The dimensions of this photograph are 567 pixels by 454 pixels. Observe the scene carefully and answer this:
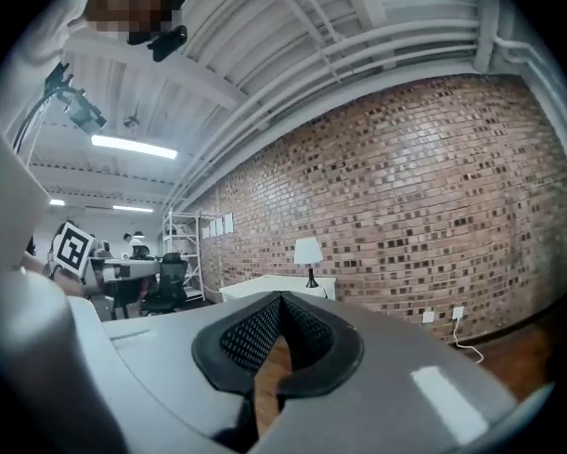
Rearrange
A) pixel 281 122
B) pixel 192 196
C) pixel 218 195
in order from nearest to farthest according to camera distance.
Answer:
pixel 281 122
pixel 218 195
pixel 192 196

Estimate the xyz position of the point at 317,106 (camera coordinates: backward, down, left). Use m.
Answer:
(-1.268, -1.365, -0.395)

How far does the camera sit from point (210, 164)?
214.2 cm

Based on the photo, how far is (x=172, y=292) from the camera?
1531mm

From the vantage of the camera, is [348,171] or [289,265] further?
[289,265]

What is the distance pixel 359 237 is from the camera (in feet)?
3.408

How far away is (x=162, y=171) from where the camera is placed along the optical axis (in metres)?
2.619

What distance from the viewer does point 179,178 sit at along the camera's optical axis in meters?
2.498

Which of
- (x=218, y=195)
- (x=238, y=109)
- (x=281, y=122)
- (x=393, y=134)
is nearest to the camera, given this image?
(x=393, y=134)

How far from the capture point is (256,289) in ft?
3.531

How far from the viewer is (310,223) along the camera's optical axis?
130.2 cm

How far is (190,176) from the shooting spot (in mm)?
2475

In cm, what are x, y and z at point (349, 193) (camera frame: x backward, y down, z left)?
(-109.6, -27.9, -55.3)

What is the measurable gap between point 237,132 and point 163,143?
5.409ft

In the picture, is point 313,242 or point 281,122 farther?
point 281,122

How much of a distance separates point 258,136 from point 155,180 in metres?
3.282

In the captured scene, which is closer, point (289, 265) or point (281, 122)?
point (289, 265)

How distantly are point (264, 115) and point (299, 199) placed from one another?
3.961ft

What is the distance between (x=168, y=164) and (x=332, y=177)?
3.436 meters

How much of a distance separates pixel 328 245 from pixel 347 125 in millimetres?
1143

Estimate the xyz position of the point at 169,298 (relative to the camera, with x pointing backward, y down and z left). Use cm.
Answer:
(-150.5, 100.9, 158.8)

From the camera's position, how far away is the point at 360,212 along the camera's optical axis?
3.412 ft

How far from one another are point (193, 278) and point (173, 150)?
2.854 meters
